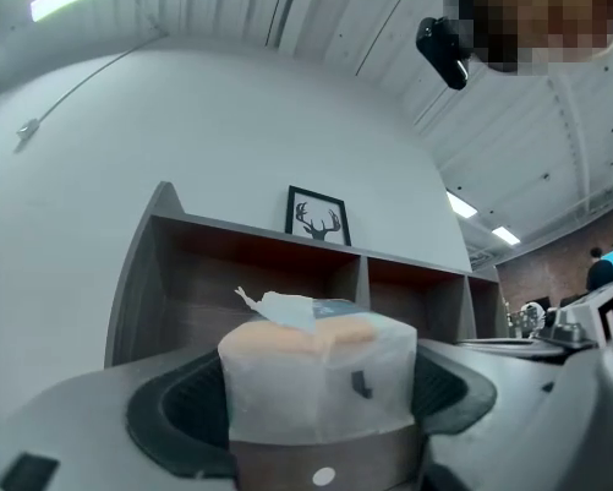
point <438, 105> / point <250, 224> distance (cm): 196
distant one of point <250, 224>, point <184, 294>: point <250, 224>
point <393, 125> depth value (cm): 89
point <351, 225> distance from lens (cm): 47
point <428, 229> observed depth (cm): 59
closer to camera (point <190, 262> vs point <438, 105>): point <190, 262>
straight-line distance point <393, 125> to point <351, 225> (cm): 85
Euclidean distance point <184, 294> to point <428, 229> (cm): 73
